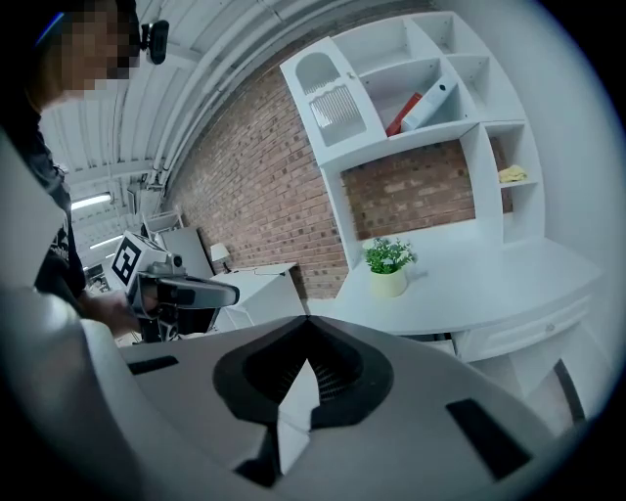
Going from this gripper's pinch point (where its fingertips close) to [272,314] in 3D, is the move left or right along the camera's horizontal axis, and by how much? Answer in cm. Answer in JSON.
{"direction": "left", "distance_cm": 24.5}

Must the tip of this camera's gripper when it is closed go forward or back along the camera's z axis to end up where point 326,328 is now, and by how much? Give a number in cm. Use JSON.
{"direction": "back", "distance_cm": 1.8}

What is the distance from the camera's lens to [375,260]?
1.446 ft

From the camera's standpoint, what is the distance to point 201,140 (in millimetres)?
1366

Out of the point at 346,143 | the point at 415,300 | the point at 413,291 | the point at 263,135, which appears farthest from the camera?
the point at 263,135

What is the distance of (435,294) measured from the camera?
34.9 centimetres

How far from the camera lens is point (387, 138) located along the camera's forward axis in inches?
17.45

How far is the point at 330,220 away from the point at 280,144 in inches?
27.20

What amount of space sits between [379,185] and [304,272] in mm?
867

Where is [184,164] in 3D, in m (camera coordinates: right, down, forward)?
(-1.924, -1.243, 1.691)

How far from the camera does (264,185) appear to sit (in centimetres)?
115.0

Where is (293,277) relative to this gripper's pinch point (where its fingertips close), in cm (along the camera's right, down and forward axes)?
(-13.5, 23.6, 121.4)

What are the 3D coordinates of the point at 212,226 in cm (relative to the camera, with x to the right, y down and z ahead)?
(-125.4, -24.8, 170.8)

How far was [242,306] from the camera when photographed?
76.3cm

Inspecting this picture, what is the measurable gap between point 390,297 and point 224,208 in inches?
67.34

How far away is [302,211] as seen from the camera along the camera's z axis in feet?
3.516

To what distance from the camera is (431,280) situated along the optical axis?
40.9 cm

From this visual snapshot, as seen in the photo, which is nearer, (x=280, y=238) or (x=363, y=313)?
(x=363, y=313)

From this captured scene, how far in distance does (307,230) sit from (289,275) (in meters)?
0.379

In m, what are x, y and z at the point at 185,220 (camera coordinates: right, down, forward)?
(-2.164, -0.436, 2.111)

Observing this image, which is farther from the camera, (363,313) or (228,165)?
(228,165)

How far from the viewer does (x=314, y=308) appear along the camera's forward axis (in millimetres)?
1287

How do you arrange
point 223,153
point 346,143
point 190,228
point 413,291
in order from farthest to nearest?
point 190,228, point 223,153, point 346,143, point 413,291

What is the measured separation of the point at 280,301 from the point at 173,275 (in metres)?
0.914

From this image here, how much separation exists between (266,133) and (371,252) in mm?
1191

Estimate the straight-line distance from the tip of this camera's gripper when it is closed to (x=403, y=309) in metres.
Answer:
0.388
